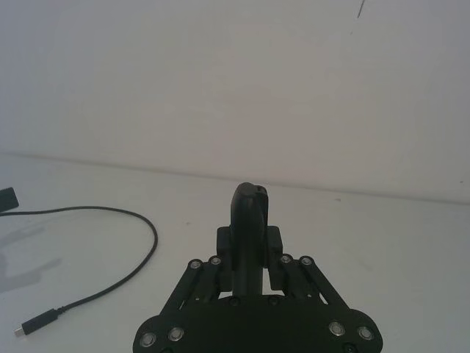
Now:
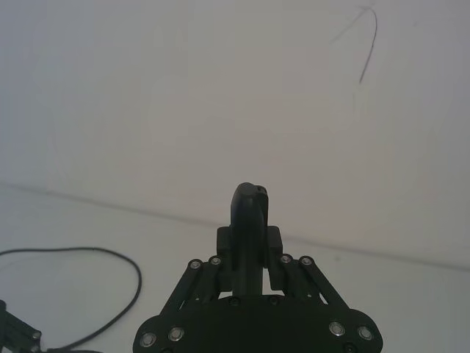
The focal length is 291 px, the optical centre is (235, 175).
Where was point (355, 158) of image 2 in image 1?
[354, 94]
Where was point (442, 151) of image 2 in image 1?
[441, 80]
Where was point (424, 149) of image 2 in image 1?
[422, 80]
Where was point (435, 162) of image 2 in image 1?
[434, 92]
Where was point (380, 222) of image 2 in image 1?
[378, 158]
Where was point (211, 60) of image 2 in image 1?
out of view
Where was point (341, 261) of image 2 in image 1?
[341, 198]
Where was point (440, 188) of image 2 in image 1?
[438, 119]
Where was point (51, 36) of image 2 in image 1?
out of view
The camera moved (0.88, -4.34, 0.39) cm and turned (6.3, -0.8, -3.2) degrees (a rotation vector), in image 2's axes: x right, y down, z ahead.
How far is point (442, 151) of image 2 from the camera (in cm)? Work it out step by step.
Match in image 1: (441, 80)
Lens distortion: small
Corrected for the turn = (441, 80) rotated by (-6.3, 0.8, 3.2) degrees = (445, 125)
Shift in y = 125 − 151 = -26 px
Pixels from centre = 125 − 175 = -50 px
Depth = (focal length × move down − pixels from centre × move ahead) ÷ shift = (291 × (-4.34) − (-50) × 0.39) ÷ (-26) = (-1262.94 − (-19.5)) ÷ (-26) = -1243.44 ÷ (-26) = 47.8 cm
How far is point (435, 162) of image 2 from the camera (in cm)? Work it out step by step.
Match in image 1: (434, 92)
Lens distortion: small
Corrected for the turn = (434, 92) rotated by (-6.3, 0.8, 3.2) degrees = (439, 136)
Shift in y = 136 − 162 = -26 px
Pixels from centre = 136 − 175 = -39 px
Depth = (focal length × move down − pixels from centre × move ahead) ÷ shift = (291 × (-4.34) − (-39) × 0.39) ÷ (-26) = (-1262.94 − (-15.21)) ÷ (-26) = -1247.73 ÷ (-26) = 48.0 cm
